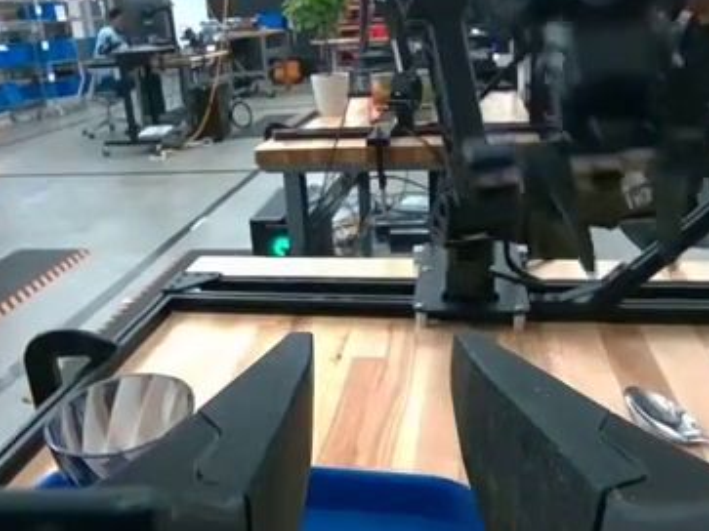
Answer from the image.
Would telling the robot to swing its gripper rightward in the camera frame send it away from it or toward it, with respect to the cup? Answer in JSON.
=> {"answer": "away from it"}
Suppose a check flags an error unless the cup sits right of the gripper from the camera's view. Would the check pass? Answer in JSON.
=> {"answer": "no"}
